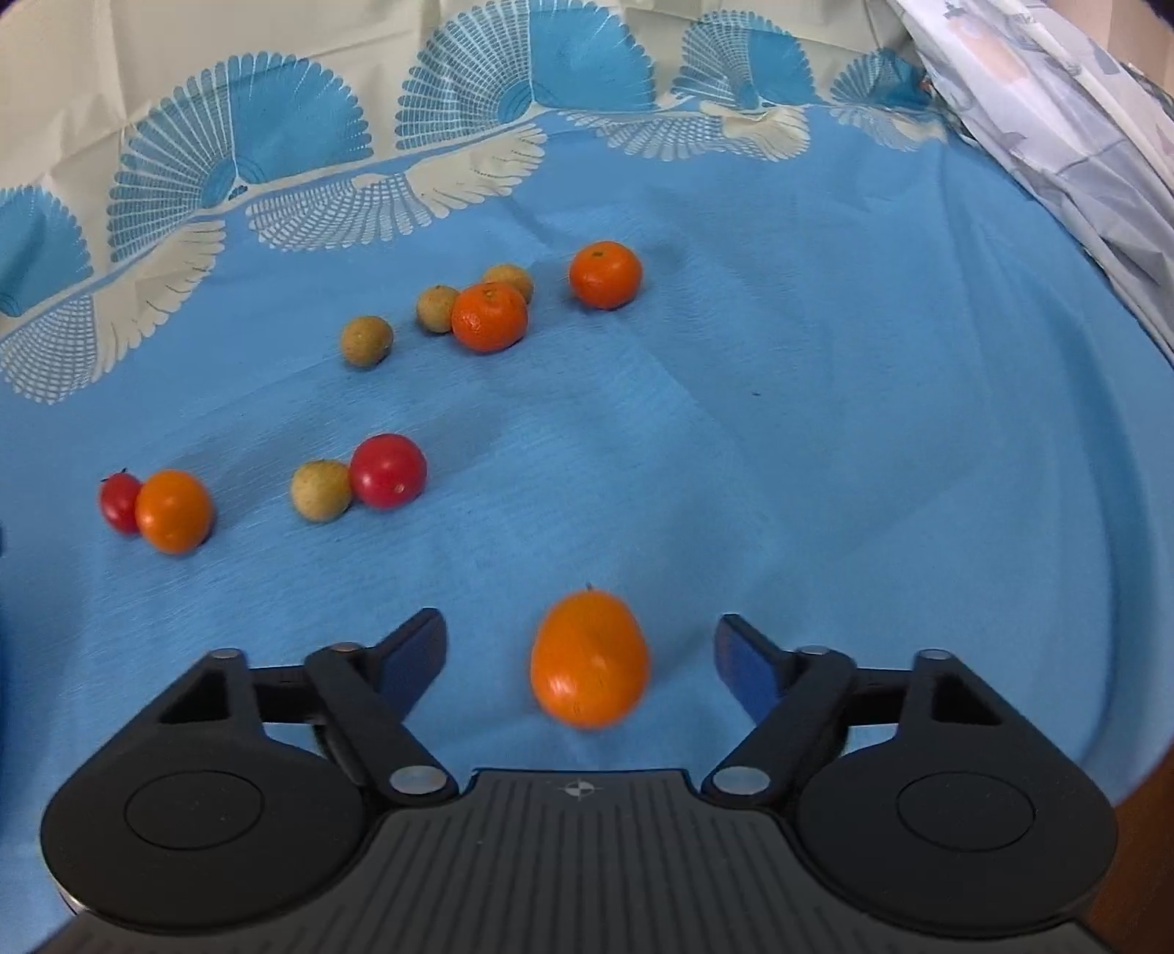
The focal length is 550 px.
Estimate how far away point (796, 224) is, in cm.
32.2
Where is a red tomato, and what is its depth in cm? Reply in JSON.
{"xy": [389, 468], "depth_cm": 19.7}
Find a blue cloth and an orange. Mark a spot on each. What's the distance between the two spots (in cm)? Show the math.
Blue cloth: pixel (870, 419), depth ~ 21.8 cm
Orange: pixel (588, 657), depth ~ 14.1 cm
Difference across the image ~ 14.7 cm
Depth difference = 21.8 - 14.1 = 7.7 cm
Total distance = sqrt(difference across the image**2 + depth difference**2) = sqrt(14.7**2 + 7.7**2) = 16.6 cm
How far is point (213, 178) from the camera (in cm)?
35.0
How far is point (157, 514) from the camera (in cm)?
18.1
